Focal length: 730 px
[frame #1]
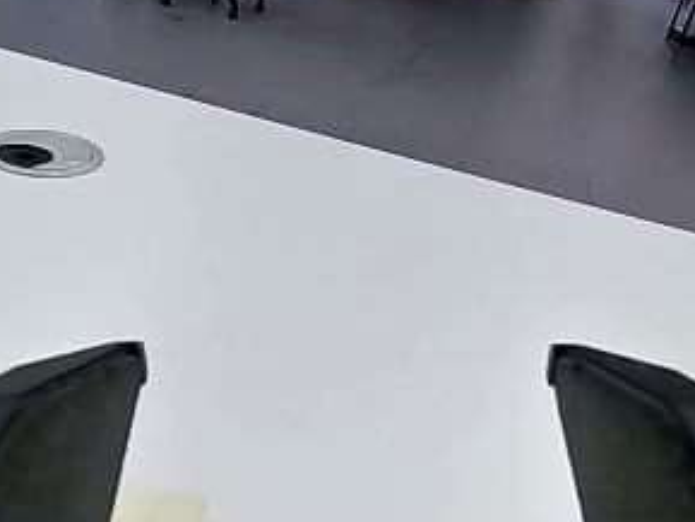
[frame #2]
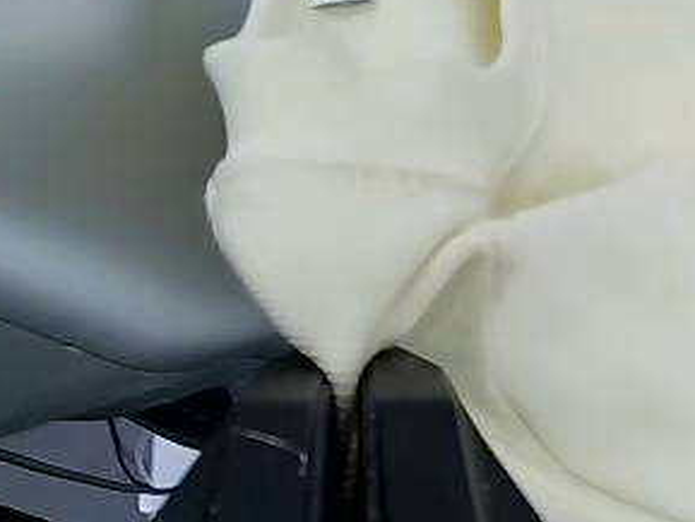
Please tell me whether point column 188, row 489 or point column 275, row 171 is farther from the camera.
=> point column 275, row 171
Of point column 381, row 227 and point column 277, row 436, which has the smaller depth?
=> point column 277, row 436
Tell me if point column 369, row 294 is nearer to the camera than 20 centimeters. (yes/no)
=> yes
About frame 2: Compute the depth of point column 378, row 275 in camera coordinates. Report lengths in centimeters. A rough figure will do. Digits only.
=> 9
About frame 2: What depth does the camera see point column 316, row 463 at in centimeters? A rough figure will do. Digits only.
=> 7
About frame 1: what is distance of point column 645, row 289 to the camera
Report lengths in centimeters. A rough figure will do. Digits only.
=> 37
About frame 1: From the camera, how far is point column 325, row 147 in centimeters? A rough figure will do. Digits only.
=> 47
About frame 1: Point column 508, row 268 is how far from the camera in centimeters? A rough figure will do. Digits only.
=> 37
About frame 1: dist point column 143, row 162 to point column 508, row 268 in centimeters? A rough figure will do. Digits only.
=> 20
